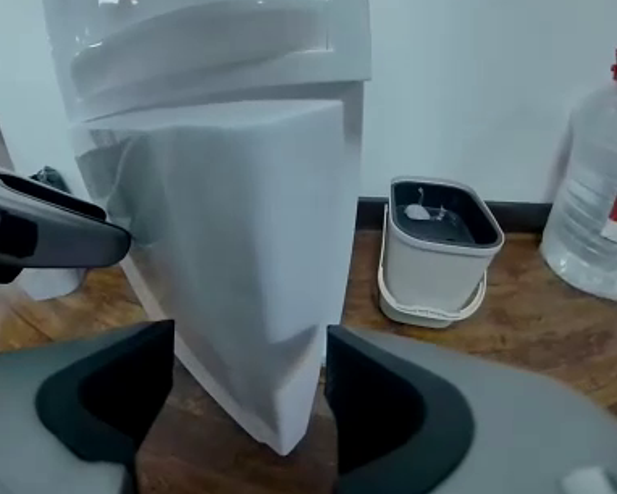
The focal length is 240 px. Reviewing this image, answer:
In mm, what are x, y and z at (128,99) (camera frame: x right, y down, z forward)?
(-142, -118, 138)

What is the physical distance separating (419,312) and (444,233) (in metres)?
0.153

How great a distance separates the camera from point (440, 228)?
44.3 centimetres

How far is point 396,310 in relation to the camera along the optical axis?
0.407 metres

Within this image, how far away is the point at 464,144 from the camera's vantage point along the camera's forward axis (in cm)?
50.8

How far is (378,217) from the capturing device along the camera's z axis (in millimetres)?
614

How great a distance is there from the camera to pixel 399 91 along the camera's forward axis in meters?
0.446

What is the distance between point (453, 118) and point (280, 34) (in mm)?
517

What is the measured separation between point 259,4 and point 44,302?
2.400 feet

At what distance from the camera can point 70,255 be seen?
3.38 inches

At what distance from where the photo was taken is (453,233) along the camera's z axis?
43.7 cm

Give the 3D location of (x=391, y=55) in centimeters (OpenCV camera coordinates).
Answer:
(18.7, -37.2, 40.3)

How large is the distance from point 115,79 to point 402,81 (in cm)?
51.4

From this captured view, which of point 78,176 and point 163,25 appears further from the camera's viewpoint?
point 78,176

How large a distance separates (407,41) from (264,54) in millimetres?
449

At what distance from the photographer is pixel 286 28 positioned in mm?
114

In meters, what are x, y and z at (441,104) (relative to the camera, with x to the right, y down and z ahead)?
(0.302, -0.292, 0.459)

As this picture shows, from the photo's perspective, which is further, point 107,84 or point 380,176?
point 380,176

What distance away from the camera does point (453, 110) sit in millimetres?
466

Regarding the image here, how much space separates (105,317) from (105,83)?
1.548 feet

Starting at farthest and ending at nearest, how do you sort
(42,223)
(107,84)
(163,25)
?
(107,84)
(163,25)
(42,223)

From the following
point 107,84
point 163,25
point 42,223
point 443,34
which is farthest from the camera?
point 443,34

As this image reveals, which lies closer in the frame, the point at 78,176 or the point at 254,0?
the point at 254,0
